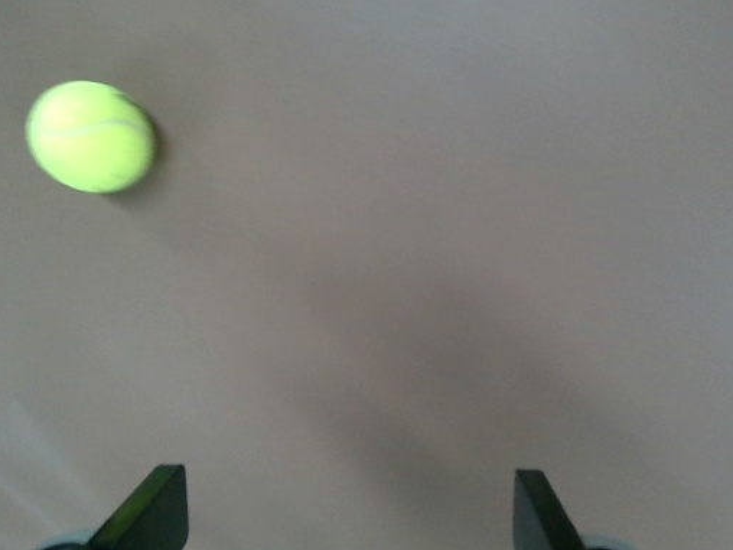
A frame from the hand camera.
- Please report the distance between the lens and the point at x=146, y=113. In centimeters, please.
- 39.4 cm
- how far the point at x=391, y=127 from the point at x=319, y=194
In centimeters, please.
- 6.8 cm
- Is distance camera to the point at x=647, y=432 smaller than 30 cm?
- no
